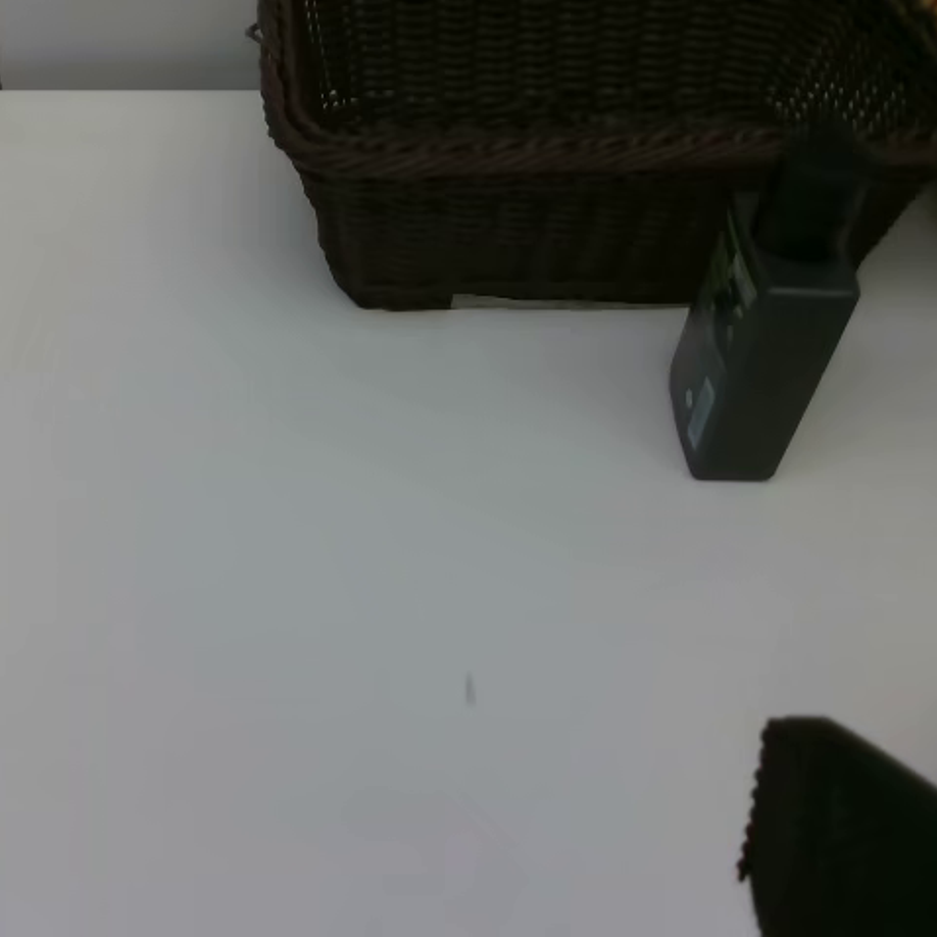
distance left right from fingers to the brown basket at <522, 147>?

2.9 in to the right

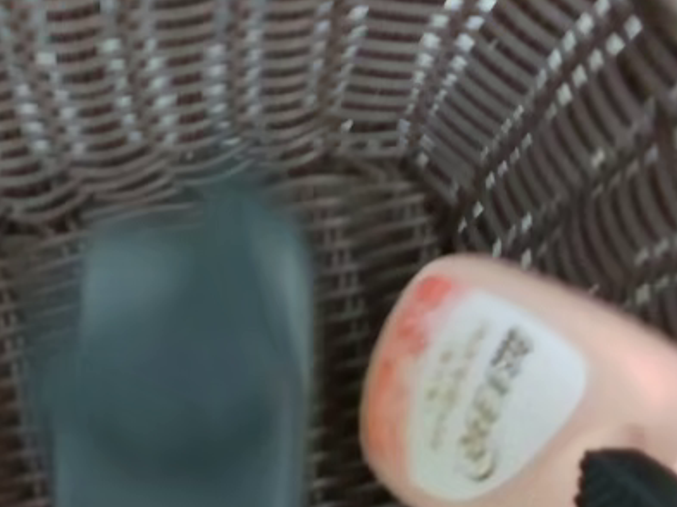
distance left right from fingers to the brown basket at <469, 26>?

2.1 in to the right

